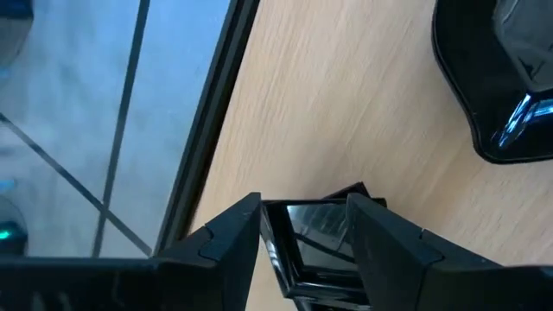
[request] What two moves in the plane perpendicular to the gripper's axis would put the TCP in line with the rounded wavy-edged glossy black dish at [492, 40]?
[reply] The gripper should go 2.6 in right and 2.4 in up.
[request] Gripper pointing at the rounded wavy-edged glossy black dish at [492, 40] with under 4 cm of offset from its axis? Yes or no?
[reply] no
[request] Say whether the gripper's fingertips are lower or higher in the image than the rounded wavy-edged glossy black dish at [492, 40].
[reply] In the image, the gripper's fingertips appear lower than the rounded wavy-edged glossy black dish at [492, 40].
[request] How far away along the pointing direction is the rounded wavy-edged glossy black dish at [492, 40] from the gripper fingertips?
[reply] Something like 0.5 in.
